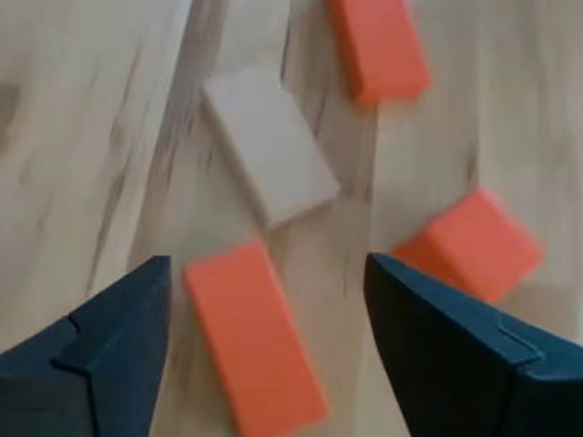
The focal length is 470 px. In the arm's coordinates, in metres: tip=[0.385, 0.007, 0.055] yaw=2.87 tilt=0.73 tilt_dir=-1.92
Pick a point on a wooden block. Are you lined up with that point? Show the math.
Wooden block: at (271, 148)
Where the gripper would land if it went straight down: (250, 303)
Error right in the picture ≈ 0.008 m
Error up in the picture ≈ 0.057 m
Picture right, in the arm's axes = (cos(yaw), sin(yaw)) = (cos(2.87), sin(2.87)) = (-0.963, 0.268)
Picture up, in the arm's axes = (-sin(yaw), cos(yaw)) = (-0.268, -0.963)
Move = error right * picture right + error up * picture up = 0.008 * (-0.963, 0.268) + 0.057 * (-0.268, -0.963) = (-0.023, -0.053) m
New position = tip + move = (0.385, 0.007) + (-0.023, -0.053) = (0.362, -0.046) m
Length of the move = sqrt((-0.023)^2 + (-0.053)^2) = 0.058 m
Lined up (within 0.02 m)? 0.058 >= 0.02, so no
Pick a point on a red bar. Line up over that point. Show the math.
Red bar: at (253, 341)
Where the gripper would land if it went straight down: (250, 303)
Error right in the picture ≈ 0.000 m
Error up in the picture ≈ -0.012 m
Picture right, in the arm's axes = (cos(yaw), sin(yaw)) = (cos(2.87), sin(2.87)) = (-0.963, 0.268)
Picture up, in the arm's axes = (-sin(yaw), cos(yaw)) = (-0.268, -0.963)
Move = error right * picture right + error up * picture up = 0.000 * (-0.963, 0.268) + (-0.012) * (-0.268, -0.963) = (0.003, 0.012) m
New position = tip + move = (0.385, 0.007) + (0.003, 0.012) = (0.388, 0.019) m
Length of the move = sqrt(0.003^2 + 0.012^2) = 0.012 m
Lined up already (within 0.02 m)? 0.012 < 0.02, so yes
